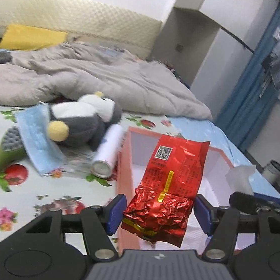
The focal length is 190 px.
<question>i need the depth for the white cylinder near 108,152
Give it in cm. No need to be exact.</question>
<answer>47 cm</answer>
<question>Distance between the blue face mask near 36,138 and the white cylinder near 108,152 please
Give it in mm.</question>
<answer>199 mm</answer>
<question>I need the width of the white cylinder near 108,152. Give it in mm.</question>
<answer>54 mm</answer>
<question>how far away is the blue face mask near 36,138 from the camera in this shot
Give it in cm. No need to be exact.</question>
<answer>40 cm</answer>
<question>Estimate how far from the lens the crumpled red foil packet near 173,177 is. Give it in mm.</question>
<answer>154 mm</answer>
